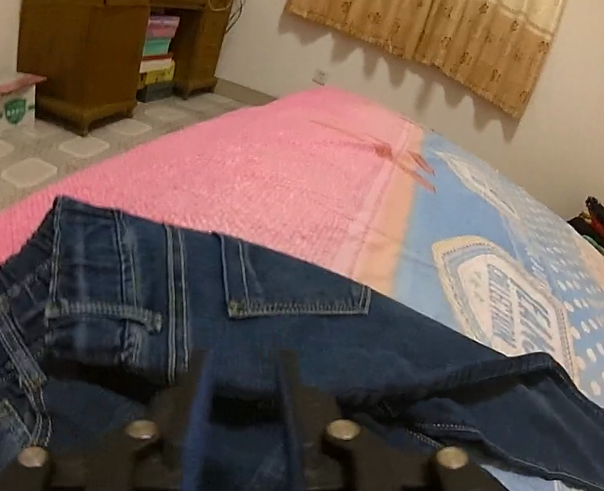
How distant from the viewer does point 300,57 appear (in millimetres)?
1959

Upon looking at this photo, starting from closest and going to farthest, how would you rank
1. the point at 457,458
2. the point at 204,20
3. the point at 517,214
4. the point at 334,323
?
1. the point at 457,458
2. the point at 334,323
3. the point at 517,214
4. the point at 204,20

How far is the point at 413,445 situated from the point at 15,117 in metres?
1.626

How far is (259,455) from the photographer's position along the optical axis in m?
0.148

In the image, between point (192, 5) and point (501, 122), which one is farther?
point (501, 122)

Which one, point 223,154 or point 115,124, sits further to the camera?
point 115,124

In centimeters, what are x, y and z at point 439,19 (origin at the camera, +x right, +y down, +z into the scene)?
(78.6, -120.2, 156.1)

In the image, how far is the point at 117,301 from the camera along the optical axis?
171 millimetres

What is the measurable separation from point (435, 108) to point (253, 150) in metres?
1.815

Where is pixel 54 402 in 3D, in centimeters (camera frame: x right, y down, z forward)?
(-11.9, 7.7, 13.3)

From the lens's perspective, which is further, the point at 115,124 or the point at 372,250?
the point at 115,124

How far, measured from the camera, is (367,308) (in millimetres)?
242

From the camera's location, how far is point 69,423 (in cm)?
13.0

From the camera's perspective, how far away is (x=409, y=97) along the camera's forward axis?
75.04 inches

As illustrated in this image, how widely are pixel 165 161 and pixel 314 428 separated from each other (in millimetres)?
359

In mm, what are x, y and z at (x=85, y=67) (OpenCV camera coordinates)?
(-791, -711, 1080)

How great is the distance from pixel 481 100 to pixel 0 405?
2.234m

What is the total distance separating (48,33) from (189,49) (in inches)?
32.67

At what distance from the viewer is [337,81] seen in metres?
1.984

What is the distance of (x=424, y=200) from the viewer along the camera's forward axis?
56.7 centimetres

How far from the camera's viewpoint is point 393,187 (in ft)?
1.744

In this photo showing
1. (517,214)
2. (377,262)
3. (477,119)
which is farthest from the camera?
(477,119)

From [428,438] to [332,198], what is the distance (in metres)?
0.279
